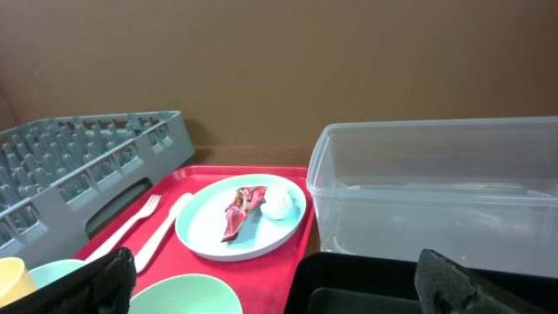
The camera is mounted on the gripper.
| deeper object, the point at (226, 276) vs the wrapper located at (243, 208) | the wrapper located at (243, 208) |
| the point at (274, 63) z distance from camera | 0.583 m |
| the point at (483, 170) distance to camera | 0.404 m |
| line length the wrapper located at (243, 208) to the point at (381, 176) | 0.214 m |
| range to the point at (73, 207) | 0.409 m |
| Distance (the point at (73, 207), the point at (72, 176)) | 0.044 m |
